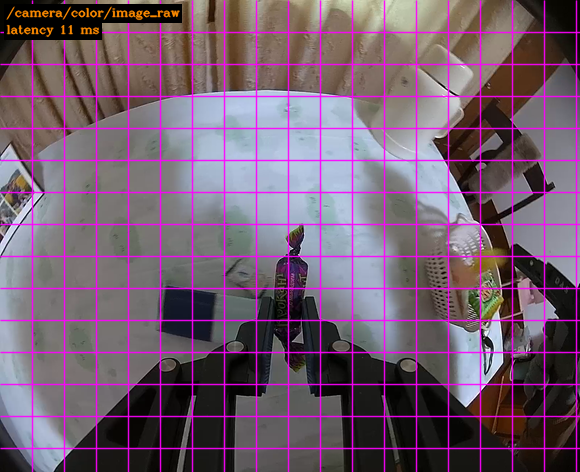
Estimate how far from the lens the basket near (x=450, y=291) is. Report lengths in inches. 9.3 in.
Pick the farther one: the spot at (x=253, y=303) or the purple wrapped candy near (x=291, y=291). The spot at (x=253, y=303).
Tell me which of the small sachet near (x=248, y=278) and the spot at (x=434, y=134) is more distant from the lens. The spot at (x=434, y=134).
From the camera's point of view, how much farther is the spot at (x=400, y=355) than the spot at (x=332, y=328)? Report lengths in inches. 6.7 in.
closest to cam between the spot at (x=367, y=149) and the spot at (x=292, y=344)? The spot at (x=292, y=344).
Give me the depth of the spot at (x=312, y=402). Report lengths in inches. 8.7 in.
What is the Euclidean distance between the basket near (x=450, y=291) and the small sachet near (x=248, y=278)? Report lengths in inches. 10.2 in.
